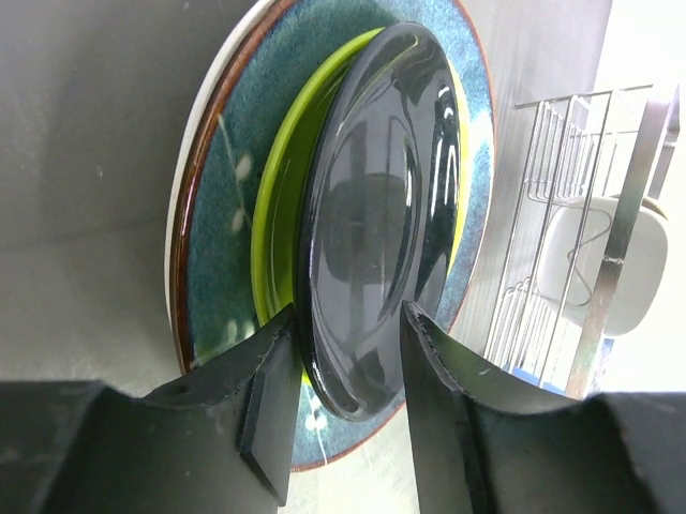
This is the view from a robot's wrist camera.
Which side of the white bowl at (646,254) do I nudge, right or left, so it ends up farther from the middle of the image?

left

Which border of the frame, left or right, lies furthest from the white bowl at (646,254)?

left

